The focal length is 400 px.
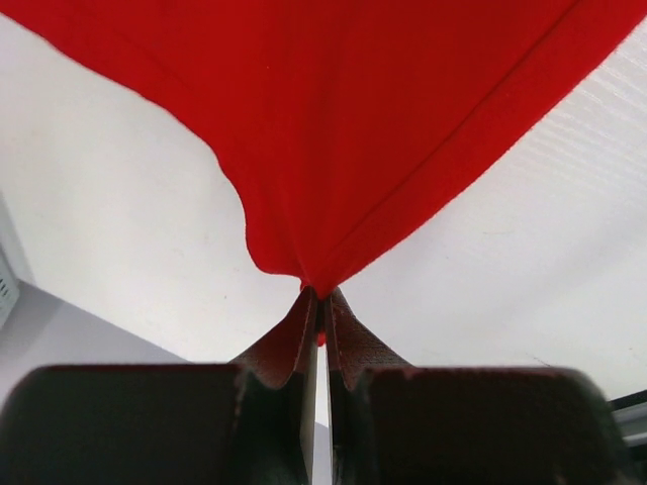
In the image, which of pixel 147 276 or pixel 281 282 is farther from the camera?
pixel 147 276

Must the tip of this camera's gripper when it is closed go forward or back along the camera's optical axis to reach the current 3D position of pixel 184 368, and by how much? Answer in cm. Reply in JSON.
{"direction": "back", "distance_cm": 11.5}

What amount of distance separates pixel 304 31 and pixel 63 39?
0.115 meters

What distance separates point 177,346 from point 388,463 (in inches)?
15.80

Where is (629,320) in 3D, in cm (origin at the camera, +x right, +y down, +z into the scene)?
(14.8, 3.5, 19.1)

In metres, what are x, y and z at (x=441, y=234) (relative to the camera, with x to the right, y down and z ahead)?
(0.056, -0.007, 0.192)

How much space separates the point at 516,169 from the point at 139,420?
16.2cm

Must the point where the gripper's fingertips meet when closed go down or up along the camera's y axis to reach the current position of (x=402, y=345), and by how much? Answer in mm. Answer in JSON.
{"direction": "down", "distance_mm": 48}

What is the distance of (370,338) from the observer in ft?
0.308

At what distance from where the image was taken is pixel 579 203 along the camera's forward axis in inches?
6.24

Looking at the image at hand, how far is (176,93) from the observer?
17.7 centimetres

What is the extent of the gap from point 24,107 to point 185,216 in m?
0.105

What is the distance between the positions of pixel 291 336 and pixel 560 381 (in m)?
0.068

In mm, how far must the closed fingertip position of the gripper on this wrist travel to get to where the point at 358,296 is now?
100

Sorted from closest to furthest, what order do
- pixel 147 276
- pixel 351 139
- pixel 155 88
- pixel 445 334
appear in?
pixel 351 139 → pixel 155 88 → pixel 445 334 → pixel 147 276

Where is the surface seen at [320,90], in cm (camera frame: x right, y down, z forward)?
(-0.2, -6.0, 15.0)

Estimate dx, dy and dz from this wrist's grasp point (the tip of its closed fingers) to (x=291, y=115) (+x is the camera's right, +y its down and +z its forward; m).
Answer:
(-0.012, -0.072, 0.013)

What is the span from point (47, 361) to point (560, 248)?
1.633 feet

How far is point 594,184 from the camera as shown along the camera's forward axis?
0.496ft

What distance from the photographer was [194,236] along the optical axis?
25.6 centimetres

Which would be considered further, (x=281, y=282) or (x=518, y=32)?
(x=281, y=282)

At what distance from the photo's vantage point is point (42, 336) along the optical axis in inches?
17.35

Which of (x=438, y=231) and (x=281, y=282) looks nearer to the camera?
(x=438, y=231)

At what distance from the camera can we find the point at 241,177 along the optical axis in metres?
0.196

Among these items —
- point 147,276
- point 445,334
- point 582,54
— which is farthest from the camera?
point 147,276

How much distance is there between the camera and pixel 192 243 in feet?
0.857

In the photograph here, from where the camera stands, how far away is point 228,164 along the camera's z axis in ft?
0.638
